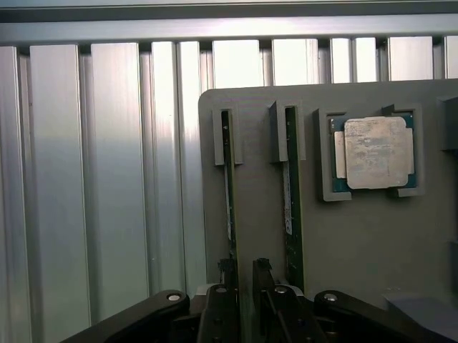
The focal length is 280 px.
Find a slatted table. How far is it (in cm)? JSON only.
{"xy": [108, 179], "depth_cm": 18.9}
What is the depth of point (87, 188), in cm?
18.9
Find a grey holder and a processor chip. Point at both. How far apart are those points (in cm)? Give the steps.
Grey holder: at (257, 179), depth ≈ 18.1 cm
Processor chip: at (376, 151), depth ≈ 16.9 cm
Offset in the image plane ≈ 7.2 cm
Depth offset = 18.1 - 16.9 = 1.2 cm
Total distance = √(offset in the image plane² + depth offset²) = √(7.2² + 1.2²) = 7.3 cm
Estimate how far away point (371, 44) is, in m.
0.192
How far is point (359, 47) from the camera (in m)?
0.192
